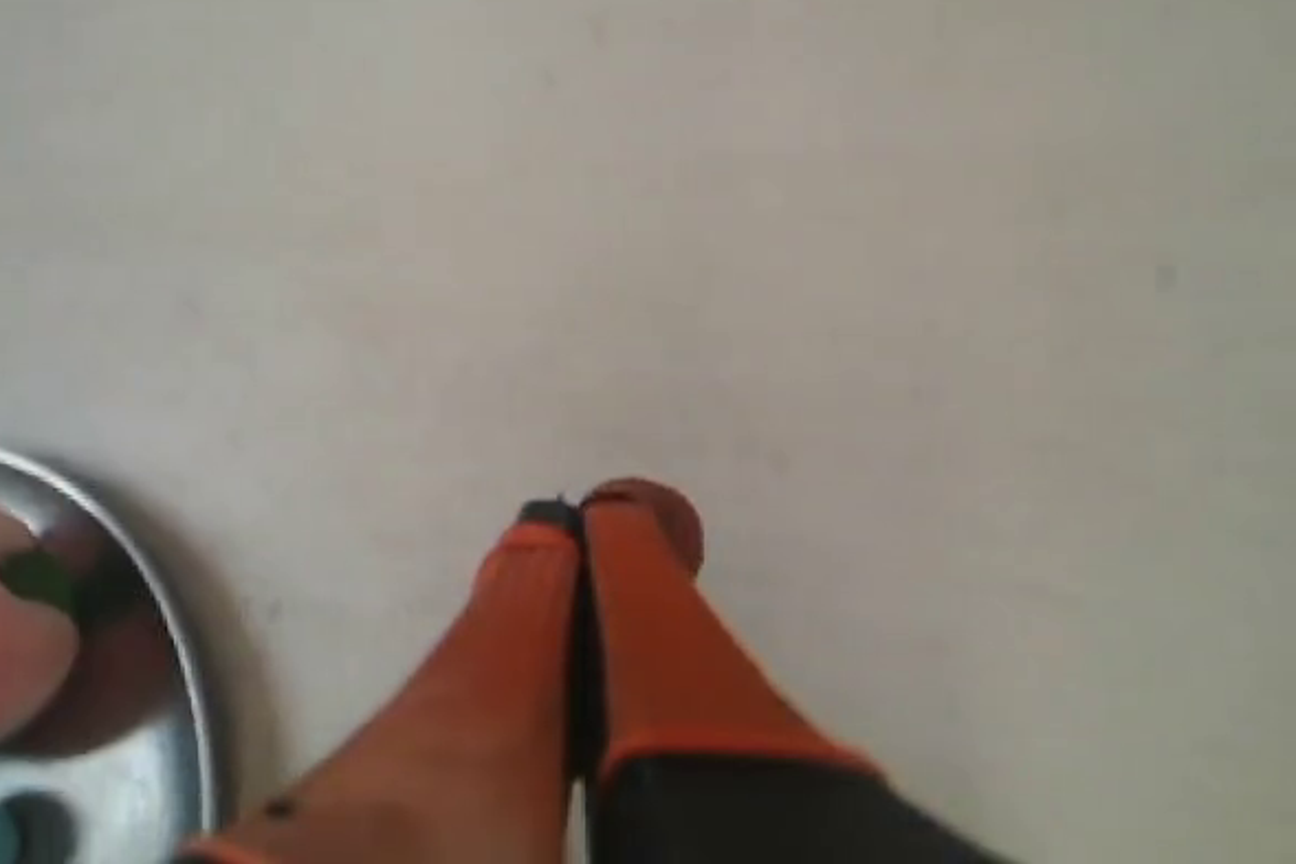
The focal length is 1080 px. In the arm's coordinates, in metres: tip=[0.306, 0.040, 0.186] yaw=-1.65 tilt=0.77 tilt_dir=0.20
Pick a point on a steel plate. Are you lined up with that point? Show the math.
Steel plate: pixel (166, 645)
Where the gripper would land, going straight down: (755, 669)
Error right in the image ≈ -0.185 m
Error up in the image ≈ 0.007 m
Image right, in the arm's axes = (cos(yaw), sin(yaw)) = (cos(-1.65), sin(-1.65)) = (-0.079, -0.997)
Image up, in the arm's axes = (-sin(yaw), cos(yaw)) = (0.997, -0.079)
Move = error right × image right + error up × image up = -0.185 × (-0.079, -0.997) + 0.007 × (0.997, -0.079) = (0.022, 0.184) m
Target = tip + move = (0.306, 0.040) + (0.022, 0.184) = (0.328, 0.224) m
Distance to move = √(0.022² + 0.184²) = 0.185 m
Lined up (within 0.02 m)? 0.185 ≥ 0.02, so no
